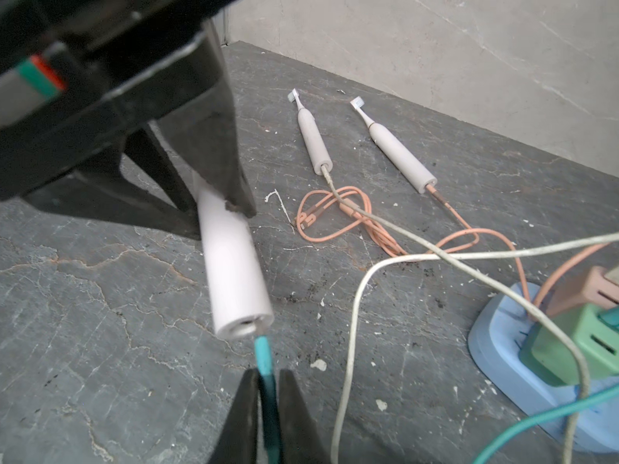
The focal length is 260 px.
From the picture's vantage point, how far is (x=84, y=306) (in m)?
0.196

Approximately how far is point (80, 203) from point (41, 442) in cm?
18.5

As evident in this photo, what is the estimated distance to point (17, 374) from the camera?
0.524ft

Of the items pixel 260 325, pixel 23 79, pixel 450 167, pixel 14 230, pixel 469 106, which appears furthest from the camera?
pixel 469 106

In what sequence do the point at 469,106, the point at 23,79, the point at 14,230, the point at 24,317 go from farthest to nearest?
the point at 469,106, the point at 14,230, the point at 24,317, the point at 23,79

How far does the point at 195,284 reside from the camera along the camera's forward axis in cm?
23.0

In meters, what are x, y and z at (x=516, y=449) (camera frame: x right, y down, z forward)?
(0.147, 0.147, 0.212)

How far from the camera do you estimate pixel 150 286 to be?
0.720 ft

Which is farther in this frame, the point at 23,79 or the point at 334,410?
the point at 334,410

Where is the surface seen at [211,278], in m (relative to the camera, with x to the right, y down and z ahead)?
(-0.044, 0.019, 0.110)

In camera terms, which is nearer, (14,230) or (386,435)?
(386,435)

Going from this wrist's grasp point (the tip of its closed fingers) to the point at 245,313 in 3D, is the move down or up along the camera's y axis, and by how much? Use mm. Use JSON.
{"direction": "up", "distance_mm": 21}

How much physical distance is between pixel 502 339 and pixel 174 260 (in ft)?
0.946

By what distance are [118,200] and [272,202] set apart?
0.237 meters

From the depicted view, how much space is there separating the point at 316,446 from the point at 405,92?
61.3 cm

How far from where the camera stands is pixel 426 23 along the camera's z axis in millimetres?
487

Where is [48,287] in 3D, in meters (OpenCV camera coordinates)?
(-0.230, 0.046, 0.198)

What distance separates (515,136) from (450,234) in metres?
0.324

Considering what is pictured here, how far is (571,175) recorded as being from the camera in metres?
0.471

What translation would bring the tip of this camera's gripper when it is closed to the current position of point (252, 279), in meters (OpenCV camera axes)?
(-0.011, -0.032, 0.015)

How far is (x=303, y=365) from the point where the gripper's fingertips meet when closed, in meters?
0.127

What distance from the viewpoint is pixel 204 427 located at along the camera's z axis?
17.1 cm

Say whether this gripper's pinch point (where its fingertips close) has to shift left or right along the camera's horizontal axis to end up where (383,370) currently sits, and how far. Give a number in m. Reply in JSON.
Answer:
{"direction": "right", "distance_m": 0.072}

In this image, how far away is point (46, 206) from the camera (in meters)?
0.066

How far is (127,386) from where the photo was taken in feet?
0.566

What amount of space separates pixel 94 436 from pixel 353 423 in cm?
17.8

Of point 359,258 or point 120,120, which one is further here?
point 359,258
